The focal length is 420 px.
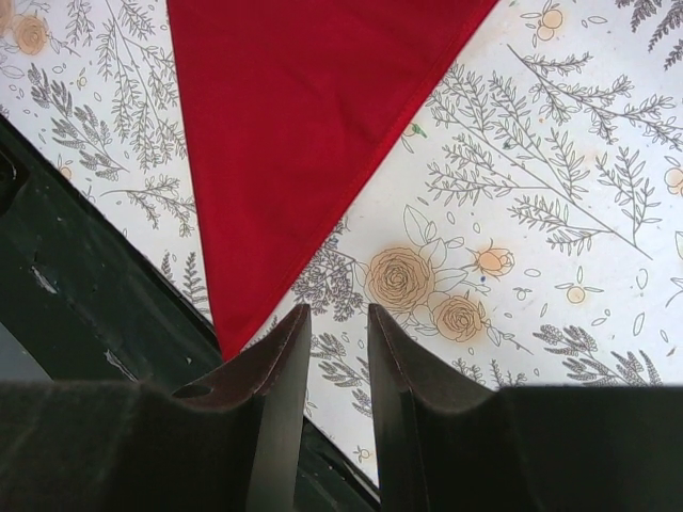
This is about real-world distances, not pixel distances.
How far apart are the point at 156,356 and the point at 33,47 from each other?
242 millimetres

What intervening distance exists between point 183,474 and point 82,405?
0.015 m

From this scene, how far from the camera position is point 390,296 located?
0.254 m

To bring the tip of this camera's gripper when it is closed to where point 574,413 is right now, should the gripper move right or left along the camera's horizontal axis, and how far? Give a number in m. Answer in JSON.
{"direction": "right", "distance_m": 0.020}

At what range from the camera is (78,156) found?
300 millimetres

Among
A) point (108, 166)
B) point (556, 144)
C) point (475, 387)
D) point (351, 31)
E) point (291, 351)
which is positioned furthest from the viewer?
point (108, 166)

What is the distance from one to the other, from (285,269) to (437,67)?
0.489 feet

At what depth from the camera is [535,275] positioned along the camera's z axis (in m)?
0.234

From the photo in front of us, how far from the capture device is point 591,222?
0.225 metres

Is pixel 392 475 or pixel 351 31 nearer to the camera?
pixel 392 475

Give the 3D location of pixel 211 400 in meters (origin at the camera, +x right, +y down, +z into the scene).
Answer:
(-0.021, 0.023, 0.069)

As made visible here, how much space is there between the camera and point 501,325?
0.789ft

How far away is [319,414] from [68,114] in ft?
0.906

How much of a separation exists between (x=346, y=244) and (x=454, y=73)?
11.7 centimetres

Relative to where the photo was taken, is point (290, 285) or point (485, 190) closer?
point (485, 190)

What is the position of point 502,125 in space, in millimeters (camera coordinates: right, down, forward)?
(89, -76, 233)

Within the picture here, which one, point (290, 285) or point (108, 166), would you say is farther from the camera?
point (108, 166)

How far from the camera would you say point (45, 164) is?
1.020ft

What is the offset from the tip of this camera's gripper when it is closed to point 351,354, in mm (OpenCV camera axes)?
(7, 40, 114)

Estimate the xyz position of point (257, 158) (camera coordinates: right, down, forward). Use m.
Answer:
(-0.053, -0.065, 0.266)

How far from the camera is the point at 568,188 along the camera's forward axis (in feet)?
0.745

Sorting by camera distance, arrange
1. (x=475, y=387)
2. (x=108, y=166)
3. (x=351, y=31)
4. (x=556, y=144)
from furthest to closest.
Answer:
1. (x=108, y=166)
2. (x=351, y=31)
3. (x=556, y=144)
4. (x=475, y=387)

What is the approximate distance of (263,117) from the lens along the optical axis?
26.3 cm

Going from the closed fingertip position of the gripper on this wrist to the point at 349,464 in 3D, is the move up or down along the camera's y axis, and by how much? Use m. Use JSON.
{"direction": "down", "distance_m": 0.112}

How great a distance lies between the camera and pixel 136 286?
299 mm

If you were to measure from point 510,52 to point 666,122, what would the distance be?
0.087 m

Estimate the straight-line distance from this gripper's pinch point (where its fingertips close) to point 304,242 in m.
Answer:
0.119
